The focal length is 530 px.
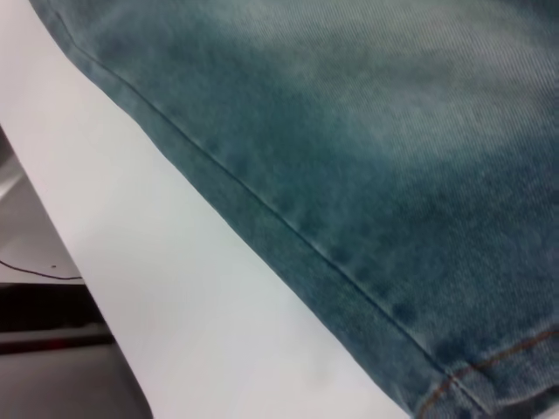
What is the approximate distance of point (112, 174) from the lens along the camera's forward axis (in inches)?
11.50

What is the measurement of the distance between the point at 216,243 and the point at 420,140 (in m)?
0.110

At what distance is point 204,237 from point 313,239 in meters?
0.064

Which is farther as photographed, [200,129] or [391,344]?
[200,129]

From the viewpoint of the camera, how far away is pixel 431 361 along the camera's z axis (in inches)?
7.37

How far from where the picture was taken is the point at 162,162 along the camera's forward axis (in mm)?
276

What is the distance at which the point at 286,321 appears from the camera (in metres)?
0.230

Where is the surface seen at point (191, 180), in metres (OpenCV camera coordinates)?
(-0.045, -0.015, 0.257)

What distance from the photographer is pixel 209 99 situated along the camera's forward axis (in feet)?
0.811

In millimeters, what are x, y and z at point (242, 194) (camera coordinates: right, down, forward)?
(-19, -7, 238)

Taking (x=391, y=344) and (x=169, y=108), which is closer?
(x=391, y=344)

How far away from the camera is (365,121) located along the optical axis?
206 millimetres

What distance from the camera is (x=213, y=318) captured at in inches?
9.78

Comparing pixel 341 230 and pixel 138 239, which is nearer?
pixel 341 230

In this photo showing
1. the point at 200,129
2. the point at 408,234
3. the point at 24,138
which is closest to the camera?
the point at 408,234

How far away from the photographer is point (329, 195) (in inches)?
8.36

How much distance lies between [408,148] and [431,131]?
0.034 ft

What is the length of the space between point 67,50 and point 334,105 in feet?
0.611

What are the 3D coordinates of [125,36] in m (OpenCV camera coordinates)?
(-0.084, -0.092, 0.281)

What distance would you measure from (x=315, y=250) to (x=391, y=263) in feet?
0.111

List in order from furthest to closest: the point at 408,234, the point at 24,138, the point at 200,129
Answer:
the point at 24,138
the point at 200,129
the point at 408,234

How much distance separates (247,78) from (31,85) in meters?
0.179

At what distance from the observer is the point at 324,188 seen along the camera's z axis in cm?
21.4
